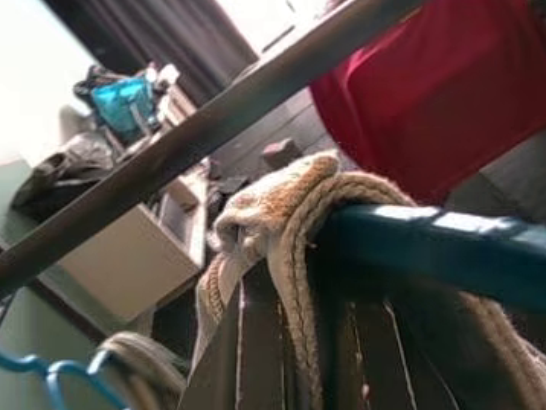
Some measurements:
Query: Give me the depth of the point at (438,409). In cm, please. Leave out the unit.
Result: 7.1
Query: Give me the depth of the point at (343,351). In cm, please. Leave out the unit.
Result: 7.8
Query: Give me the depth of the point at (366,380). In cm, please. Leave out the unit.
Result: 7.2
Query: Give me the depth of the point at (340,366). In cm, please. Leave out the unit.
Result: 7.8
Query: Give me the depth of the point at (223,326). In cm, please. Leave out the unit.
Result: 8.0
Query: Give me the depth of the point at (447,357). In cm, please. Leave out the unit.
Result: 9.0
